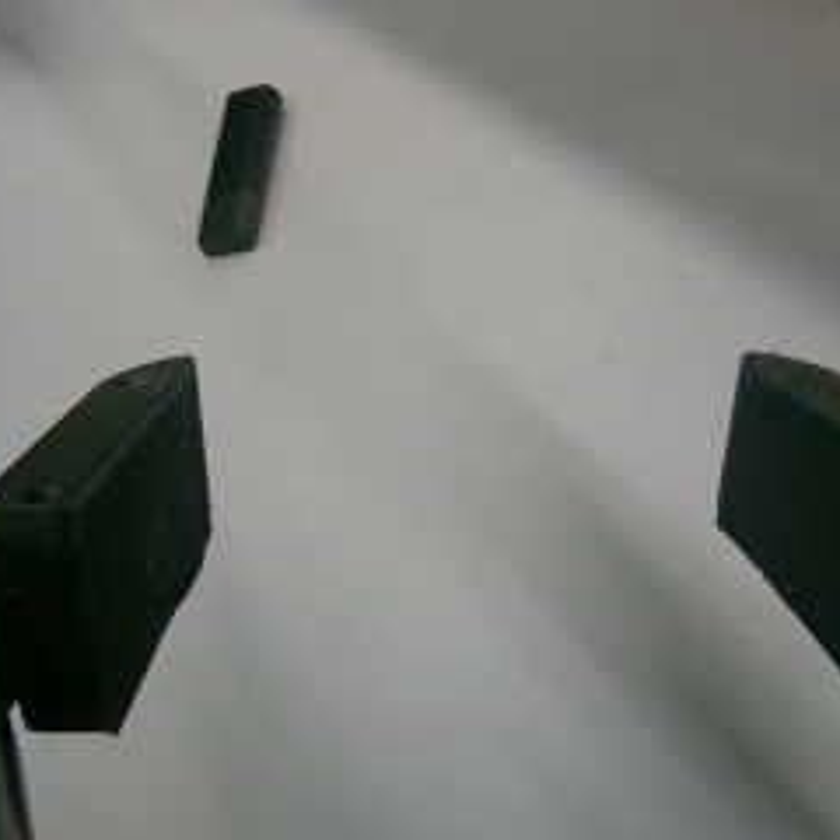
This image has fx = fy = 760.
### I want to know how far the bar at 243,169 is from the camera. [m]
0.221 metres from the camera.

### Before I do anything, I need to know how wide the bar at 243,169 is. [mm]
That'd be about 17 millimetres.

